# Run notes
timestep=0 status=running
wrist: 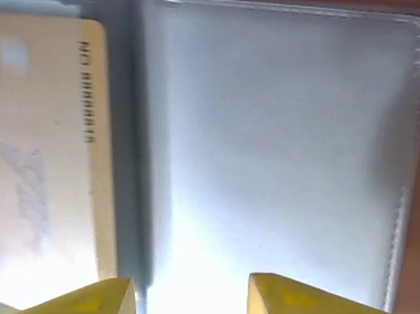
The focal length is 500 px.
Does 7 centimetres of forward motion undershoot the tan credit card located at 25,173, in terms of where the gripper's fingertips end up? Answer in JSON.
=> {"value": false}
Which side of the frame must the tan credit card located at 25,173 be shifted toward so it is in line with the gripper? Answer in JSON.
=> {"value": "right"}
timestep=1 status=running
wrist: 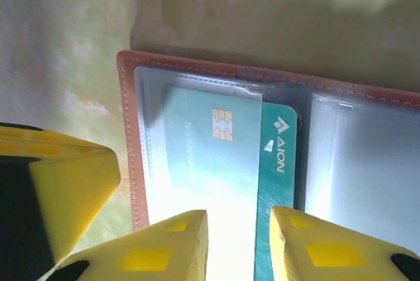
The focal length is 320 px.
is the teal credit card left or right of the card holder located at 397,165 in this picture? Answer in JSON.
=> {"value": "left"}
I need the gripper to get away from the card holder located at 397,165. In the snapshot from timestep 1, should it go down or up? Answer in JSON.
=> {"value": "down"}
